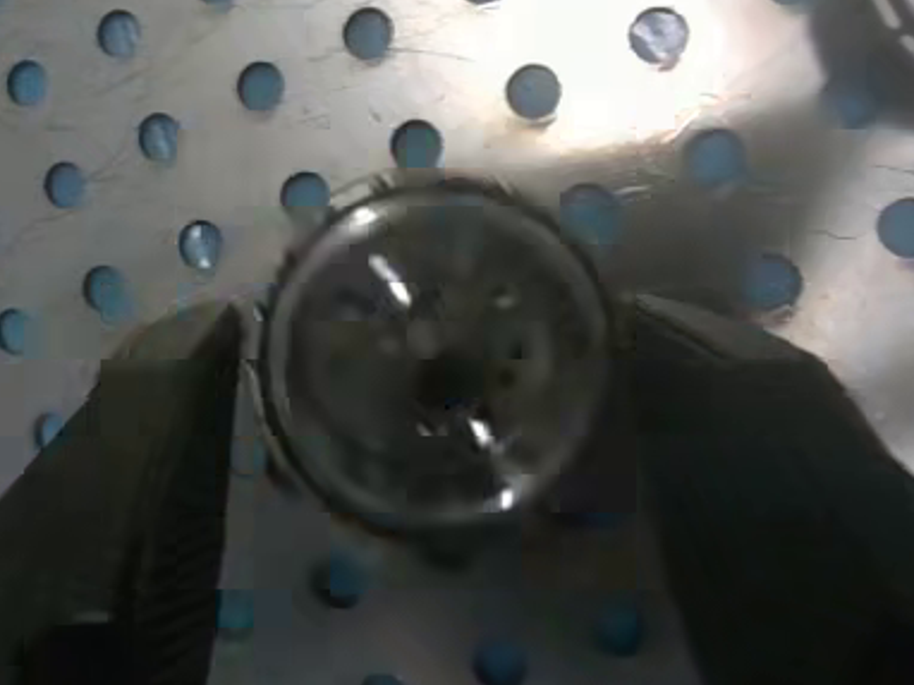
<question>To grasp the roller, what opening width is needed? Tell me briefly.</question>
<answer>About 0.038 m across.</answer>
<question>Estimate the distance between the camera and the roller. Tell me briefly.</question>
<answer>Depth: 0.099 m.</answer>
